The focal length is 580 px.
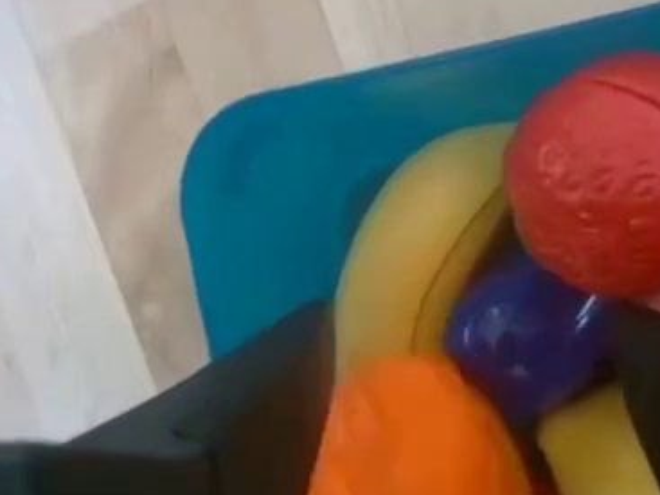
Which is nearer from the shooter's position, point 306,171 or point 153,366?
point 306,171

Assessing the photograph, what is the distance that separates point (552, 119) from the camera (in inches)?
2.90

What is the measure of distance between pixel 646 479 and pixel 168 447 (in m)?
0.09

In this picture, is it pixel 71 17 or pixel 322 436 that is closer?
pixel 322 436

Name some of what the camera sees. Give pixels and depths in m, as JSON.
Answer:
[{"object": "yellow banana", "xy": [401, 267], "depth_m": 0.106}]

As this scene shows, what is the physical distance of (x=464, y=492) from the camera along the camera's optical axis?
0.10 meters

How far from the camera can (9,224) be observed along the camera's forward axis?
21.0 cm

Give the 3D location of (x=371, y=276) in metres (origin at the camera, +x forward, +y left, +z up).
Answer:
(0.108, -0.008, -0.005)

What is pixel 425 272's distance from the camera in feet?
0.34

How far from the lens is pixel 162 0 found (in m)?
0.19

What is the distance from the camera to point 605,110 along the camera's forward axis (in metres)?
0.07

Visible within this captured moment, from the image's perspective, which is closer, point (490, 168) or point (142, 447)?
point (142, 447)

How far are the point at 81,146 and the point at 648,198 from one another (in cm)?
18.1

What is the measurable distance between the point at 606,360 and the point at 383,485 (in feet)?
0.16

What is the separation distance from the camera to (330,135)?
4.40 inches

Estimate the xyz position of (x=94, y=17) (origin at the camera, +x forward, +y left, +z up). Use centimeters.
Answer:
(20.1, 7.5, 7.5)

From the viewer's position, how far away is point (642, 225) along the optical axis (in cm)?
6.8

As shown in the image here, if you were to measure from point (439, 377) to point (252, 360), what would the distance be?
4.2 centimetres
